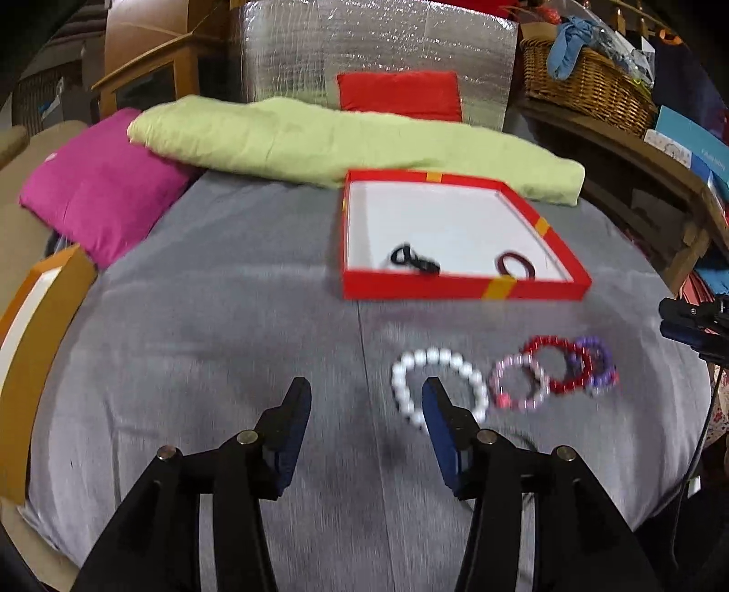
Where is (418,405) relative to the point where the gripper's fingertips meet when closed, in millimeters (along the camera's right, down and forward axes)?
(36, 26, 43)

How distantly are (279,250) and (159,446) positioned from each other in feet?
0.733

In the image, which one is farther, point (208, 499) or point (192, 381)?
point (192, 381)

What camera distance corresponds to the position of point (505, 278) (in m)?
0.216

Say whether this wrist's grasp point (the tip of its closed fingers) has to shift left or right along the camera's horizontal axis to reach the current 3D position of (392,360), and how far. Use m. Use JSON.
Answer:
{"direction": "right", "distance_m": 0.021}

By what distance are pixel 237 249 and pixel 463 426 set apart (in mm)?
290

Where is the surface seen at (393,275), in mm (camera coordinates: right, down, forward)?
(23, -28, 214)

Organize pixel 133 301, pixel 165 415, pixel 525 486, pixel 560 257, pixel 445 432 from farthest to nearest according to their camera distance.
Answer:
pixel 560 257 → pixel 133 301 → pixel 165 415 → pixel 445 432 → pixel 525 486

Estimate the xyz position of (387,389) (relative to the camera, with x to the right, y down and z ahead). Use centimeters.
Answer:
(1.6, 5.1, 18.1)

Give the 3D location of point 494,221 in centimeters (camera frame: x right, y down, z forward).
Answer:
(18.0, -12.6, 34.0)

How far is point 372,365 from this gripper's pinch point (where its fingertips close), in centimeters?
6.3

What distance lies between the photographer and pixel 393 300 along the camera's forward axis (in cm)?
23.8

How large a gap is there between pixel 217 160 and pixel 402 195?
297mm

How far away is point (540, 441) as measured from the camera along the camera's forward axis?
14.9 centimetres

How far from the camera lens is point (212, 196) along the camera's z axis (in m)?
0.380

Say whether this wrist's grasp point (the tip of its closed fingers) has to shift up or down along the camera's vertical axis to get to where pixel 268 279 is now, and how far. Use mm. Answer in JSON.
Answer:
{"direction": "up", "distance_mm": 66}

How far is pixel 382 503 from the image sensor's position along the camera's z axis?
0.131m

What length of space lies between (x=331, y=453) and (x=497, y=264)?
23.9cm

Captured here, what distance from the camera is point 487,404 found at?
0.171 m

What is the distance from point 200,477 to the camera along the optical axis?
6.2cm

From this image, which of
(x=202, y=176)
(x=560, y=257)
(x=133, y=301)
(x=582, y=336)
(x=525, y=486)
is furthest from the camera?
(x=202, y=176)

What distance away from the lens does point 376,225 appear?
316mm

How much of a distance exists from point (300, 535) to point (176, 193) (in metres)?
0.517

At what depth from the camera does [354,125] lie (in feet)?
1.361

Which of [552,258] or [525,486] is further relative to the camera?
[552,258]

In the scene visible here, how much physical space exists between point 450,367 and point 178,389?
201 mm

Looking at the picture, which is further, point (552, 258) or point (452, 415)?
point (552, 258)
